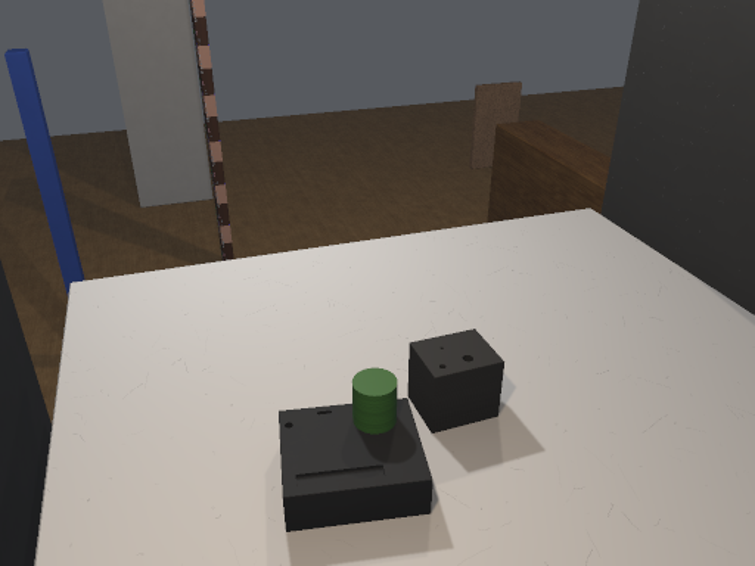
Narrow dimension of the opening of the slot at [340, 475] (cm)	1.4
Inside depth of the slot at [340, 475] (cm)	0.3
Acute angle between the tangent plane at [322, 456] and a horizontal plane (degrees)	0
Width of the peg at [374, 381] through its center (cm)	4.4
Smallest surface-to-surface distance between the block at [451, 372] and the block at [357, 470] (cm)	2.3
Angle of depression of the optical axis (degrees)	30
